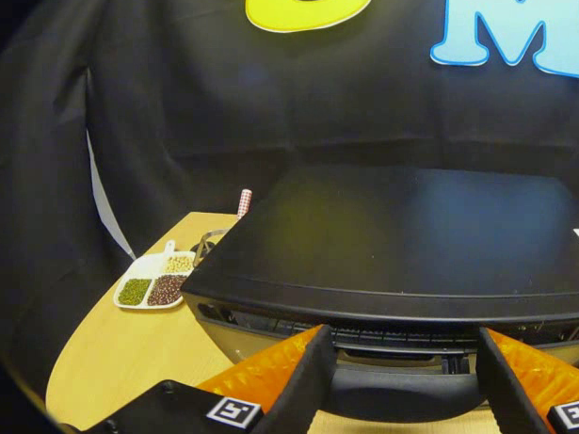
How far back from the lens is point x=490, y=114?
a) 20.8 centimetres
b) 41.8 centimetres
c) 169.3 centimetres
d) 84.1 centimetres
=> b
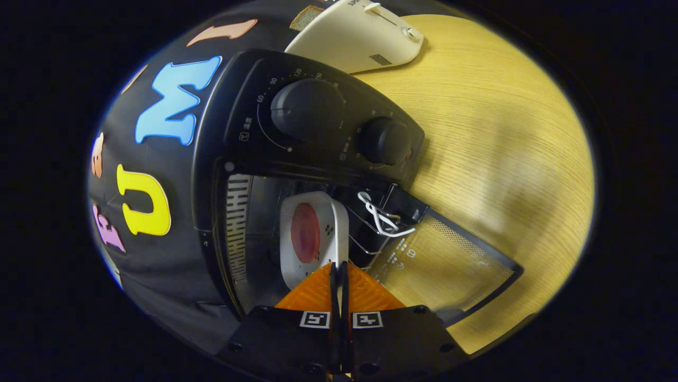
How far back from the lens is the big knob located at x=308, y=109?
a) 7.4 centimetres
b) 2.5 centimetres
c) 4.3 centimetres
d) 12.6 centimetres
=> a
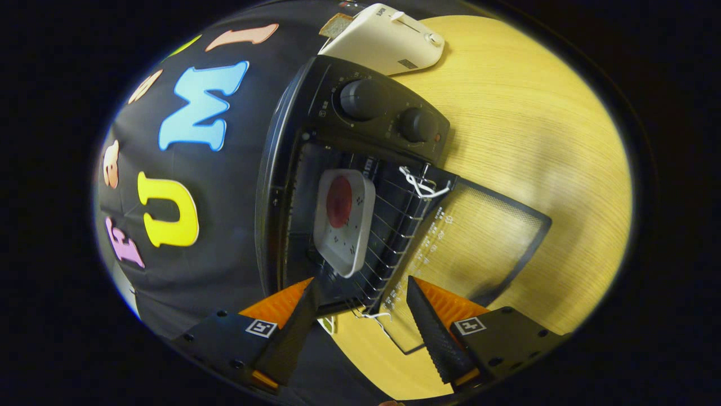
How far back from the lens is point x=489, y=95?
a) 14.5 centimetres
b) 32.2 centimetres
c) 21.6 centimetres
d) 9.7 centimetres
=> a
